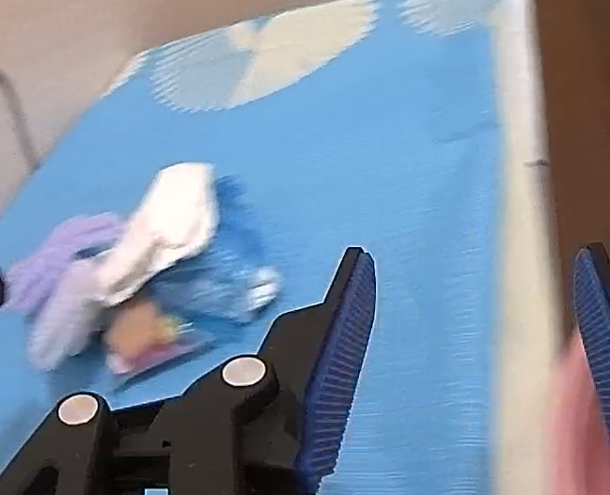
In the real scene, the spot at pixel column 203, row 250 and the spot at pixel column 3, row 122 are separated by 35.3 cm, point to point.
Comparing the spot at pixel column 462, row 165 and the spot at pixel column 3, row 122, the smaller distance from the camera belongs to the spot at pixel column 462, row 165.
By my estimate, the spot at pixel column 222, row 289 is 29.4 cm from the camera.
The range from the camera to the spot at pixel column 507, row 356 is 21.9 cm.
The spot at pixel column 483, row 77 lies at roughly 36.4 cm from the camera.
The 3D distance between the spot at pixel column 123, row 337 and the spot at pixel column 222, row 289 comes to 6.2 cm.
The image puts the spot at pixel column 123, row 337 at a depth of 29.7 cm.
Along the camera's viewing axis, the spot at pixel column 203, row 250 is 30.2 cm out.
